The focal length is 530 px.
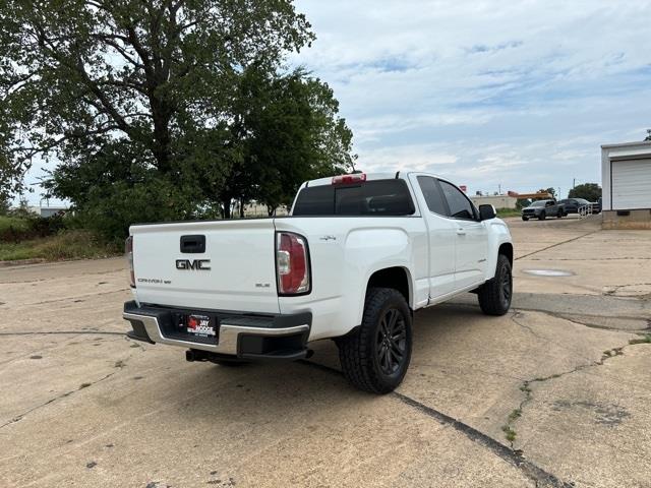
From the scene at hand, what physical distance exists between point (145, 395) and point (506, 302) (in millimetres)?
4823

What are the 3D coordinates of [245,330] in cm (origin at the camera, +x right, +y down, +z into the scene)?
(-52, 57, 346)

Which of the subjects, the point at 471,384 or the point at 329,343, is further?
the point at 329,343

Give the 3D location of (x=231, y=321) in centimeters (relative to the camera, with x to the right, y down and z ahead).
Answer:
(-64, 53, 359)

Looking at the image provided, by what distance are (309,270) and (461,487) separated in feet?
5.19

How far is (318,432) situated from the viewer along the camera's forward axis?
12.2ft

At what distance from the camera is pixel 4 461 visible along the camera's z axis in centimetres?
354

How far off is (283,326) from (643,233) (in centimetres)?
2470

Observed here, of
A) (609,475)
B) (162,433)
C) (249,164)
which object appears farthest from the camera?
(249,164)

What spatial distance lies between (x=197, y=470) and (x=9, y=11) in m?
20.7

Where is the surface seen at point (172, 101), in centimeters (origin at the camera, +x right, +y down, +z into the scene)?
(-599, -559, 2077)

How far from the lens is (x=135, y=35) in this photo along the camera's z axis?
21.6 metres

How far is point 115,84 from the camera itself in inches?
875

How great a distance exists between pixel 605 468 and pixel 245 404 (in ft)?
8.54

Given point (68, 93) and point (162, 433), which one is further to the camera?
point (68, 93)

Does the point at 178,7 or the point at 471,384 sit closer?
the point at 471,384

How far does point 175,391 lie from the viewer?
4691 mm

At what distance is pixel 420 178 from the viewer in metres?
5.62

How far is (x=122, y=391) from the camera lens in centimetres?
477

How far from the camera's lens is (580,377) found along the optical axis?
4633mm

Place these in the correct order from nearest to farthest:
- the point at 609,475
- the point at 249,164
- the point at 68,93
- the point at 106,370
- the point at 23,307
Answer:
the point at 609,475 < the point at 106,370 < the point at 23,307 < the point at 68,93 < the point at 249,164

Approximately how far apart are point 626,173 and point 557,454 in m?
28.4

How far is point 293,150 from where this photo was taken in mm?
26984
